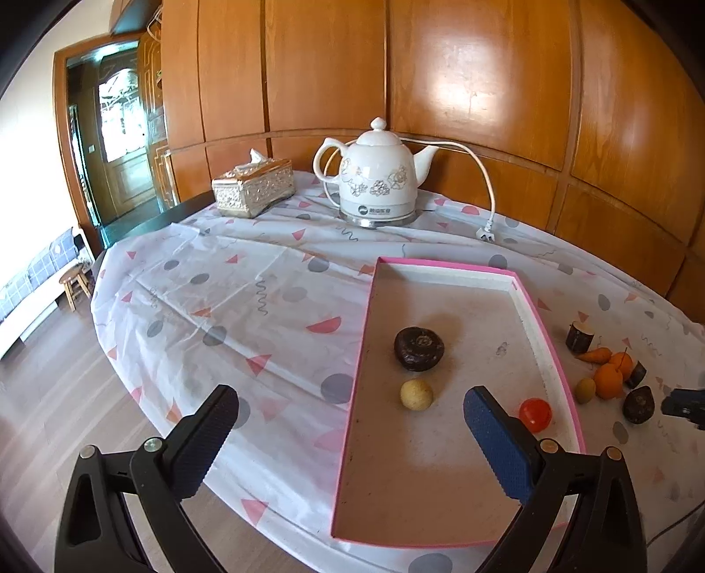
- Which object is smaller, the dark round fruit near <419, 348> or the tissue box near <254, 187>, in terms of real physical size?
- The dark round fruit
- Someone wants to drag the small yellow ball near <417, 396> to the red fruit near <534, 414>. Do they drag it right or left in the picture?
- Right
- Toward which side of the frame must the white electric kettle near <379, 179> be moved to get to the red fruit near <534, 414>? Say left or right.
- Right
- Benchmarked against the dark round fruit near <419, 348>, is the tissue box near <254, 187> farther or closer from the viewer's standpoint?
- Farther
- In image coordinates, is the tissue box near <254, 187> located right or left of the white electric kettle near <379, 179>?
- Left
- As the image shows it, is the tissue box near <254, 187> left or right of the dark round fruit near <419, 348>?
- Left
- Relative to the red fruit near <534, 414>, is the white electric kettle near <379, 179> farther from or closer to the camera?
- Farther
